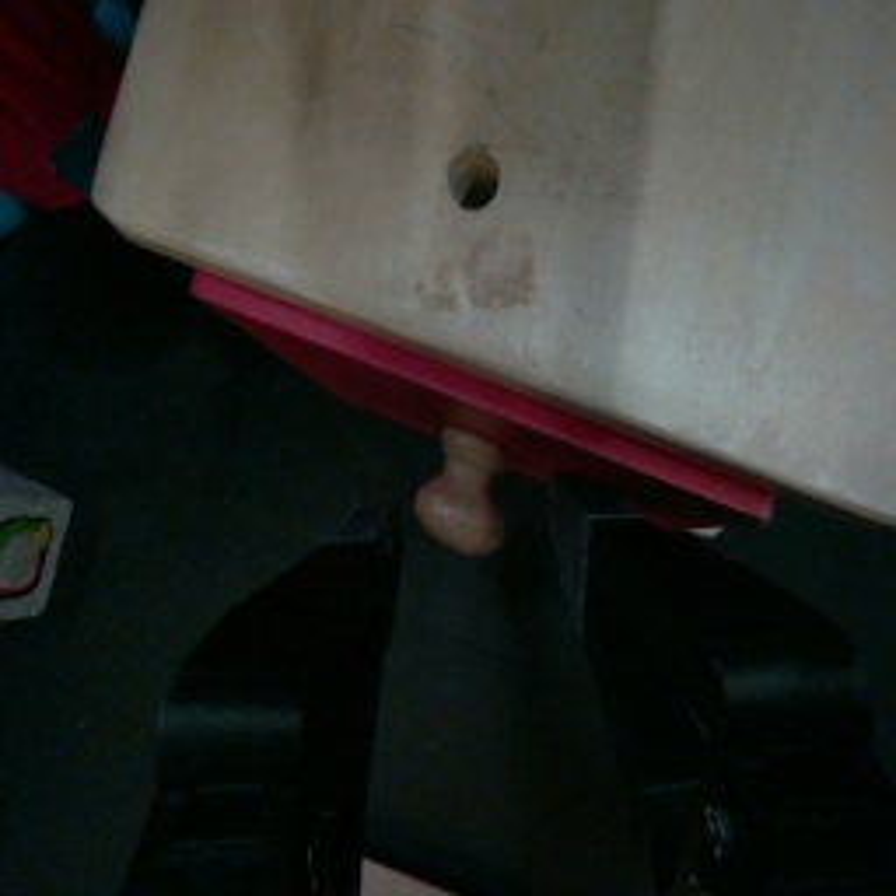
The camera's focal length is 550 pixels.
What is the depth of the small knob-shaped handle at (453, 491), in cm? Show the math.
Real size ≈ 1.9 cm
Edge pixels: (418, 491), (491, 491)
Size in pixels = 491 − 418 = 73 px
Depth = focal length × real size / size in pixels = 550 × 1.9 / 73 = 14.3 cm
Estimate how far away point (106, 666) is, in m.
0.23
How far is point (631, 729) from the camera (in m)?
0.11
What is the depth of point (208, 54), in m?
0.11
